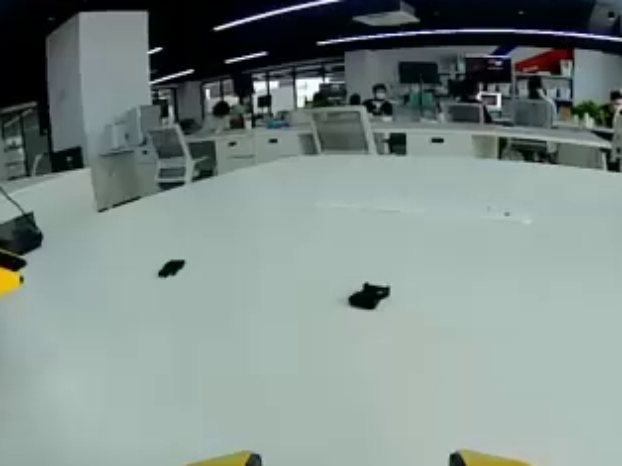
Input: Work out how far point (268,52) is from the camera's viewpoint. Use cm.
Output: 519.0 centimetres
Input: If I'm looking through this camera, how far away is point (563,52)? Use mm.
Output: 4599 millimetres
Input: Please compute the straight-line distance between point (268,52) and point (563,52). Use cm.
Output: 396.6 centimetres
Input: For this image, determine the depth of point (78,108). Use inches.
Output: 163.7 inches
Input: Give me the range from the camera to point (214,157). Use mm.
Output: 3373 millimetres
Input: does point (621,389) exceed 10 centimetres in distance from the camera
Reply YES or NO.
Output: YES
